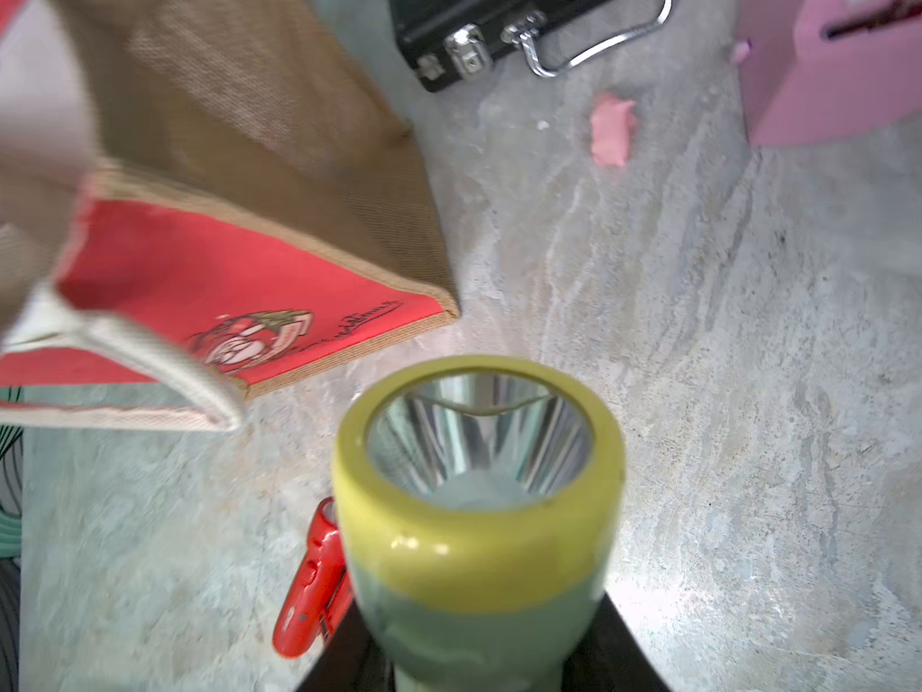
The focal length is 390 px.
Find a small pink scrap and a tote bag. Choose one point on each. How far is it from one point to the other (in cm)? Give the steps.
Small pink scrap: pixel (612, 134), depth ≈ 28.3 cm
Tote bag: pixel (197, 263), depth ≈ 17.7 cm
Offset in the image plane ≈ 25.1 cm
Depth offset = 28.3 − 17.7 = 10.6 cm
Straight-line distance = √(offset in the image plane² + depth offset²) = √(25.1² + 10.6²) = 27.2 cm
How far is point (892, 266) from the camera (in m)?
0.240
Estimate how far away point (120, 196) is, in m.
0.128
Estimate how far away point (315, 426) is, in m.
0.369
